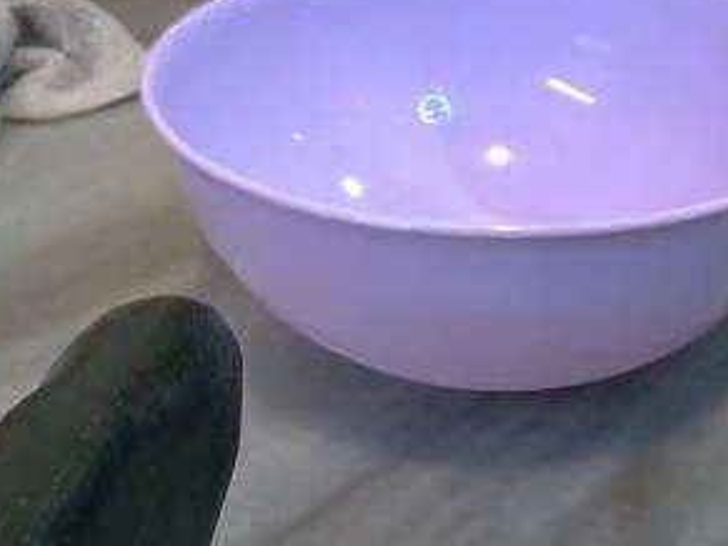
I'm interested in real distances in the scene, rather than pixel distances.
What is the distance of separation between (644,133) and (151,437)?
0.653 feet

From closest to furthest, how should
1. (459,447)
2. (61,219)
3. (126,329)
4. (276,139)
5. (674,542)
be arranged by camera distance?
(126,329) < (674,542) < (459,447) < (276,139) < (61,219)

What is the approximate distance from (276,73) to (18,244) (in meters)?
0.087

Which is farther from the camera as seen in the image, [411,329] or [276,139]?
[276,139]

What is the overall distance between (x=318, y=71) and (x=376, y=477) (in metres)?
0.109

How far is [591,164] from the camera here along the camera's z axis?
0.257 metres

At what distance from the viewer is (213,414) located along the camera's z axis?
0.307 feet

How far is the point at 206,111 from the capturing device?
8.61 inches

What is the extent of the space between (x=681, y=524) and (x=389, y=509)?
0.055m

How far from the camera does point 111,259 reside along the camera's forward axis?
0.272 metres

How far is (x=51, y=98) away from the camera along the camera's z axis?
35.2 centimetres

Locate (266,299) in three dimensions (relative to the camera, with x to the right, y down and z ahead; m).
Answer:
(-0.017, 0.005, 0.189)

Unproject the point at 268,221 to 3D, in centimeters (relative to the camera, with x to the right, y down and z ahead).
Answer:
(-1.5, -0.8, 16.6)

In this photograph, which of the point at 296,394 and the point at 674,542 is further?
the point at 296,394

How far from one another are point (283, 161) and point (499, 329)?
9.2 centimetres

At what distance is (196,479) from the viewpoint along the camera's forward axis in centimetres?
9.0

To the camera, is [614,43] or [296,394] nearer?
[296,394]

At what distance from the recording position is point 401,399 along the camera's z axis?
21.4 centimetres

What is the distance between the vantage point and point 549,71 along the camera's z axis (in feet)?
0.871

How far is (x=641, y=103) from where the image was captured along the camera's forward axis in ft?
0.828

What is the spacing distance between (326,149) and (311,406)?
0.227 ft

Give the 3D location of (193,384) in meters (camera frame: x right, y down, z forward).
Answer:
(-0.014, 0.010, 0.088)

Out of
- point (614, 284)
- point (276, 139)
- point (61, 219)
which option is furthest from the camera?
point (61, 219)
